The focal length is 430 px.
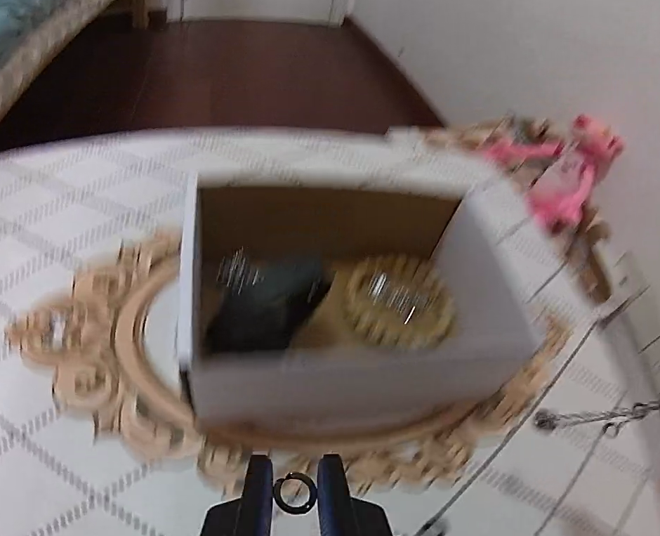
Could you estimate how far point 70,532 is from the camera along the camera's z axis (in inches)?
6.11

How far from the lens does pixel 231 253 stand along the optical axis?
0.28 m

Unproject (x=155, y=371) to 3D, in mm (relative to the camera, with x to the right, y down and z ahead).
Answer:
(-99, 57, 226)

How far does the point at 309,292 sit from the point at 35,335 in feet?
0.57

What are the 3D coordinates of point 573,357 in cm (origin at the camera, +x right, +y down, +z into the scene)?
(19.8, 6.2, 30.3)

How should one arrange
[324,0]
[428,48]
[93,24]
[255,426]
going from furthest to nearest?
[324,0], [93,24], [428,48], [255,426]

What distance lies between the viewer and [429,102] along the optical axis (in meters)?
1.47

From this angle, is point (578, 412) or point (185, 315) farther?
point (578, 412)

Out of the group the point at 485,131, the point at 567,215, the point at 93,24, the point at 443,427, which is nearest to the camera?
the point at 443,427

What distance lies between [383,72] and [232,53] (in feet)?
2.14

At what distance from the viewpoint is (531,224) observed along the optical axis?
16.06 inches

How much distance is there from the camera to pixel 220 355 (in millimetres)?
224

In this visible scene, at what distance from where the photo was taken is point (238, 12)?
6.668 feet

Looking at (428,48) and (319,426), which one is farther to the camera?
(428,48)

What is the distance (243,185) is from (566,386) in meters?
0.27

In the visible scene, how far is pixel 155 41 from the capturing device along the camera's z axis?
67.25 inches

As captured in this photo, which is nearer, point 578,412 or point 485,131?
point 578,412

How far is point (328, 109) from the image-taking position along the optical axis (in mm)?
1435

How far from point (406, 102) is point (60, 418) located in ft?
5.46

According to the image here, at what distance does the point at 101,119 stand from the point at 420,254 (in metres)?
1.27

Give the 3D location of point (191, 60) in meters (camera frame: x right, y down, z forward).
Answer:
(-0.537, -0.887, 1.577)

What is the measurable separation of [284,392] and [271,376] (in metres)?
0.02

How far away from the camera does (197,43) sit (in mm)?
1725
